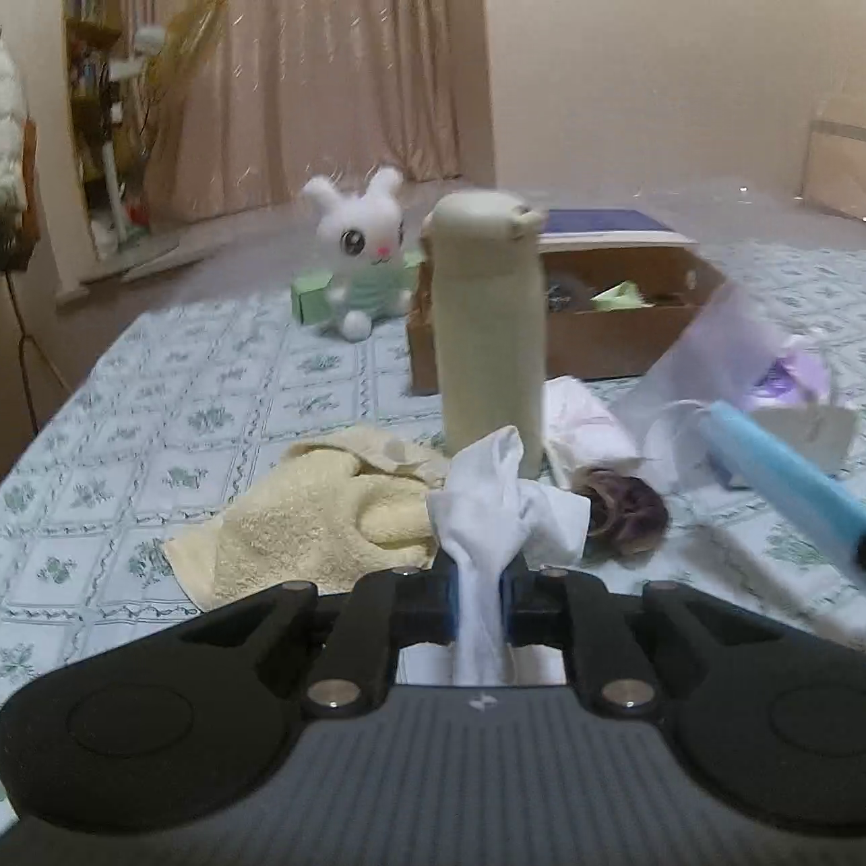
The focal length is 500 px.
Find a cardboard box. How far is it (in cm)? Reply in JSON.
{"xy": [590, 345], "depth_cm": 41.7}
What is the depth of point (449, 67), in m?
1.639
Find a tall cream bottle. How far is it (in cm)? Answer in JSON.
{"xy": [489, 302], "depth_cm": 26.5}
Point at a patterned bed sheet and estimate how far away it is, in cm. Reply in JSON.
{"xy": [197, 399], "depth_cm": 44.9}
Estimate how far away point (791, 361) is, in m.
0.306
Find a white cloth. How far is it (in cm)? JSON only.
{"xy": [583, 433], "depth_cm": 33.3}
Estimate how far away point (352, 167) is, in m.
1.890
